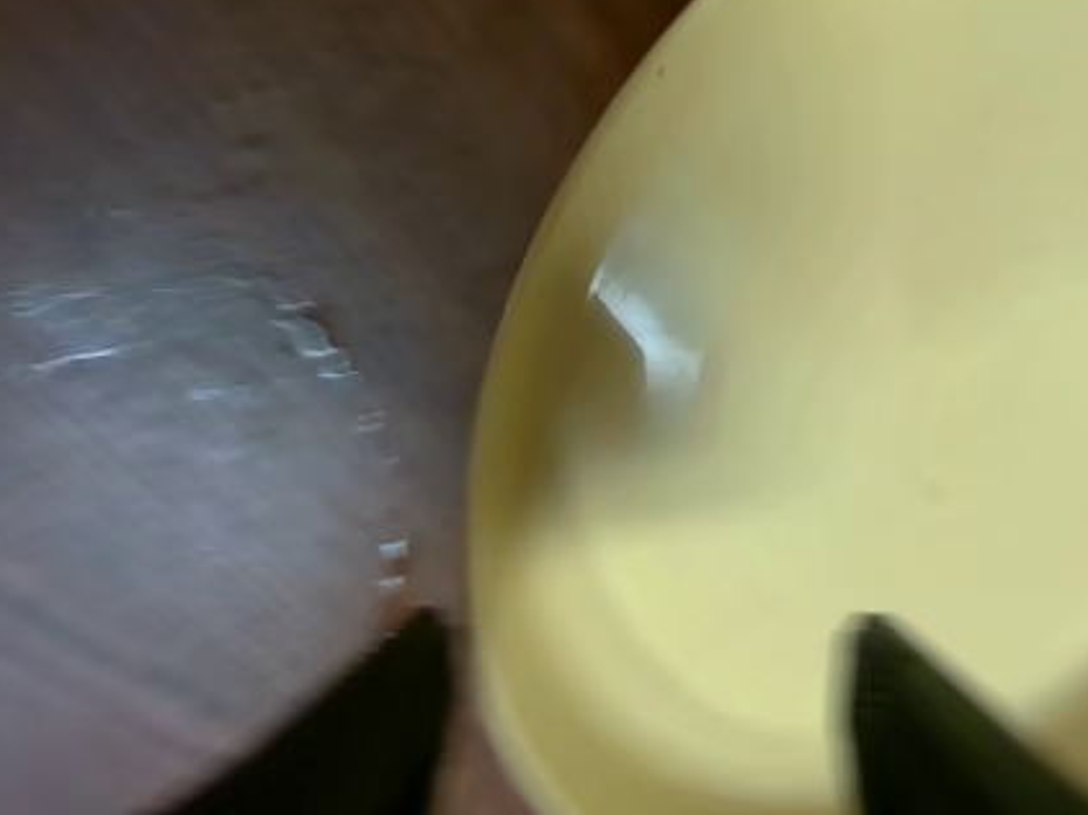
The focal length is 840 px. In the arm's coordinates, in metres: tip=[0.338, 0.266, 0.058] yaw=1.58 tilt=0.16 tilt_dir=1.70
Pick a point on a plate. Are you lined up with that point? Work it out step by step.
Plate: pixel (970, 352)
Spot straight below the gripper: (596, 420)
Gap right in the picture ≈ 0.067 m
Gap up in the picture ≈ 0.008 m
Picture right, in the arm's axes = (cos(yaw), sin(yaw)) = (cos(1.58), sin(1.58)) = (-0.009, 1.000)
Picture up, in the arm's axes = (-sin(yaw), cos(yaw)) = (-1.000, -0.009)
Move = gap right × picture right + gap up × picture up = 0.067 × (-0.009, 1.000) + 0.008 × (-1.000, -0.009) = (-0.009, 0.067) m
Goal = tip + move = (0.338, 0.266) + (-0.009, 0.067) = (0.329, 0.333) m
Length of the move = √((-0.009)² + 0.067²) = 0.068 m
Lined up (within 0.02 m)? 0.068 ≥ 0.02, so no
